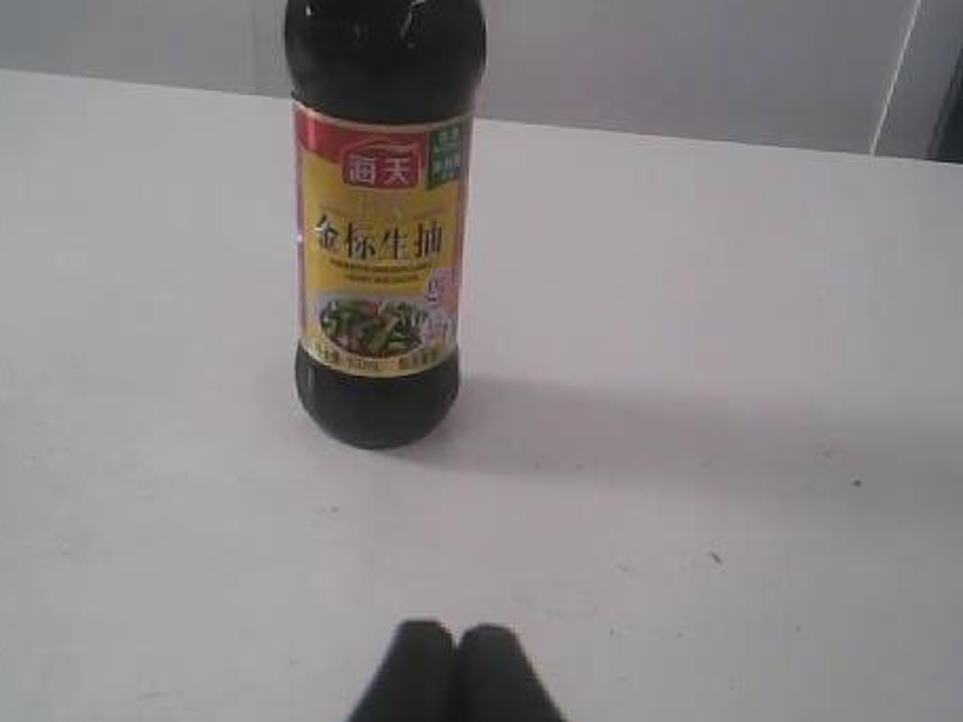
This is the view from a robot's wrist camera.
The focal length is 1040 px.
(1) Give a pixel on the bottle, and its distance along the optical axis in centimeters.
Solution: column 383, row 218, 34.0 cm
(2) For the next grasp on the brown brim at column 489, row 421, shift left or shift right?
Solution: The camera can't see the brown brim from here.
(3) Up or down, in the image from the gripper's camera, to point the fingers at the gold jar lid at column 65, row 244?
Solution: There isn't a gold jar lid in this view.
